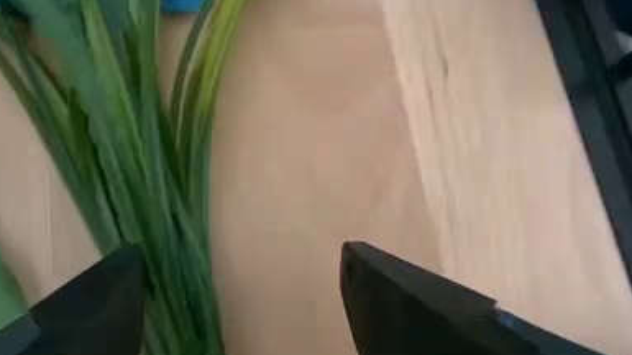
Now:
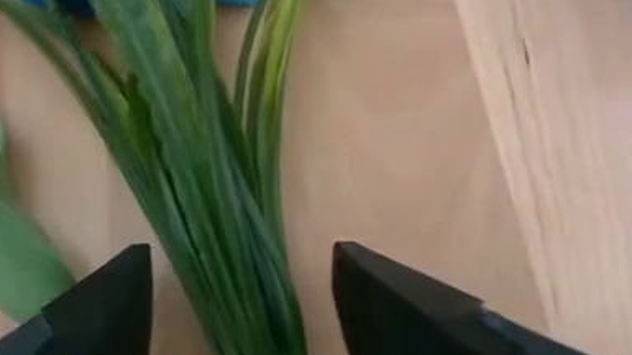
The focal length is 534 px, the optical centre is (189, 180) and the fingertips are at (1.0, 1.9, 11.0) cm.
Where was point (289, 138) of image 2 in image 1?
[223, 138]
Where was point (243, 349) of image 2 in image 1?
[166, 340]
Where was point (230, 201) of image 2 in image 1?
[161, 202]
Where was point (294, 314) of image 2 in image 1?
[213, 309]
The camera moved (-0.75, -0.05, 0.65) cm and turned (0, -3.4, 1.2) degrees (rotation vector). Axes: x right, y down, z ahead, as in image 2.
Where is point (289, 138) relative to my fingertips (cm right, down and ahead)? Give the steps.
Same point in image 1: (223, 138)
Lens distortion: small
Corrected for the turn = (223, 138) rotated by (0, 3.4, -1.2) degrees = (254, 137)
Shift in x = 254 − 289 = -35 px
Pixels from centre = 254 − 189 = 65 px
Depth = (focal length × move right − pixels from centre × move ahead) / shift = (534 × (-0.75) − 65 × 0.65) / (-35) = (-400.5 − 42.25) / (-35) = -442.75 / (-35) = 12.7 cm
Right of the camera = (x − centre x) × depth / focal length = (289 − 189) × 12.7 / 534 = 2.4 cm
Down from the camera = (y − centre y) × depth / focal length = (138 − 180) × 12.7 / 534 = -1.0 cm
Offset = (right, down, depth) − fingertips = (2.4, -1.0, 12.7) − (1.0, 1.9, 11.0) = (1.4, -2.9, 1.7) cm
Would the fingertips close on that exact spot? no
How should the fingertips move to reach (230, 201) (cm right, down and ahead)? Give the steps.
Same point in image 1: (161, 202)
Lens distortion: small
Corrected for the turn = (161, 202) rotated by (0, 3.4, -1.2) degrees = (193, 202)
Shift in x = 193 − 230 = -37 px
Pixels from centre = 193 − 189 = 4 px
Depth = (focal length × move right − pixels from centre × move ahead) / shift = (534 × (-0.75) − 4 × 0.65) / (-37) = (-400.5 − 2.6) / (-37) = -403.1 / (-37) = 10.9 cm
Right of the camera = (x − centre x) × depth / focal length = (230 − 189) × 10.9 / 534 = 0.8 cm
Down from the camera = (y − centre y) × depth / focal length = (201 − 180) × 10.9 / 534 = 0.4 cm
Offset = (right, down, depth) − fingertips = (0.8, 0.4, 10.9) − (1.0, 1.9, 11.0) = (-0.2, -1.5, -0.1) cm
Would the fingertips close on that exact spot? maybe
